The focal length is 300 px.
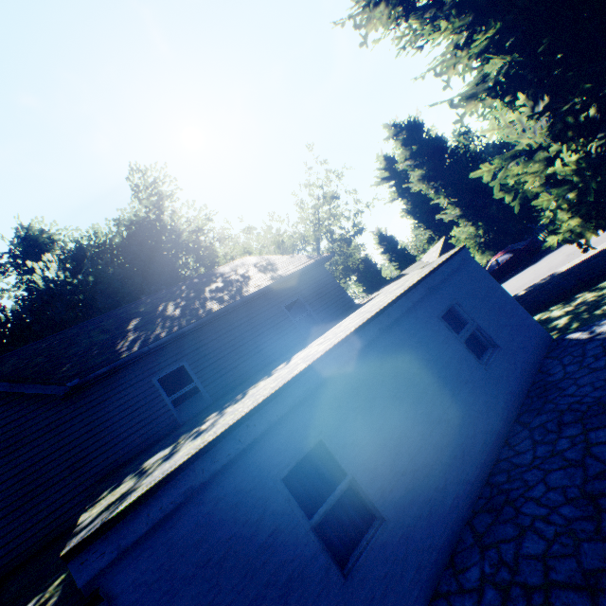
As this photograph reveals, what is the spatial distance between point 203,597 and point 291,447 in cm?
182

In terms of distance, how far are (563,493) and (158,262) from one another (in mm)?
22887

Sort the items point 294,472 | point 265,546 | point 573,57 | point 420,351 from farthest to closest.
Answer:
point 573,57 → point 420,351 → point 294,472 → point 265,546

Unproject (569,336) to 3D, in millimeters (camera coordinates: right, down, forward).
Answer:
(6780, 855, 7707)

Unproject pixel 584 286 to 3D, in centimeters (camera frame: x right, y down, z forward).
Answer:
(906, -53, 974)

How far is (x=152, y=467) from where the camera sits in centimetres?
462

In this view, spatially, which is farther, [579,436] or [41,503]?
[41,503]

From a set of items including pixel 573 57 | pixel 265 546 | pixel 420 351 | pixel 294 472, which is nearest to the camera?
pixel 265 546

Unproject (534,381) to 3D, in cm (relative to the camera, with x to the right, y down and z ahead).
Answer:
(538, 181, 704)

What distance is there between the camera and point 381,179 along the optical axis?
173ft

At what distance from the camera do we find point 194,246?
2427 cm

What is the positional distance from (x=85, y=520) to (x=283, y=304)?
8556 mm

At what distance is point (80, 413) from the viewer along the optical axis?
7.79 meters

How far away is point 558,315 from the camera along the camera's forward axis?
30.8ft

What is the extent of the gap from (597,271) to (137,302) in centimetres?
1807

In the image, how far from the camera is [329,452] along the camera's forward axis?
4.88 m

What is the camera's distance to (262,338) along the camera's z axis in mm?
10703

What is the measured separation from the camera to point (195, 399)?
1823 centimetres

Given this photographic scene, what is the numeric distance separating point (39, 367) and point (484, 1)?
51.8 feet

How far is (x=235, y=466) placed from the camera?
13.3ft

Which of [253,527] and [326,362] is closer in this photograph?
[253,527]

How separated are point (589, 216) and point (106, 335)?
15.2 metres

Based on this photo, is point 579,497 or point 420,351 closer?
point 579,497
